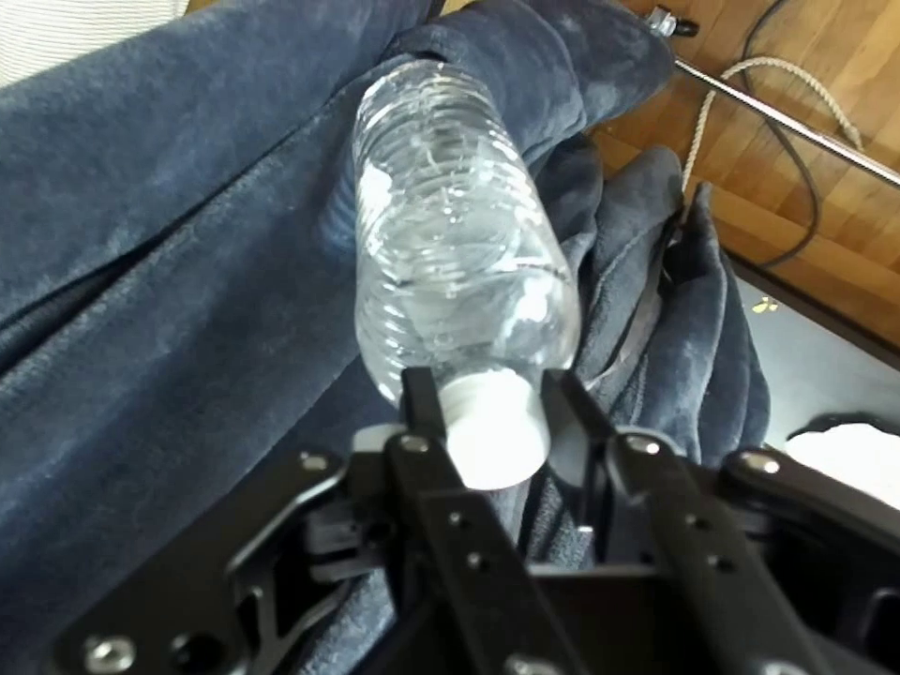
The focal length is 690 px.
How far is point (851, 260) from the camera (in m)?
1.23
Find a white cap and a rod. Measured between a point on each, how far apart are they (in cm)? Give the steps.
White cap: pixel (497, 440), depth ≈ 15.6 cm
Rod: pixel (815, 139), depth ≈ 113.7 cm
Difference in the image plane ≈ 80.2 cm
Depth difference = 113.7 - 15.6 = 98.1 cm
Total distance = sqrt(difference in the image plane^2 + depth difference^2) = sqrt(80.2^2 + 98.1^2) = 126.7 cm
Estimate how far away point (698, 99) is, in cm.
120.9
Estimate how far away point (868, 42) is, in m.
1.09
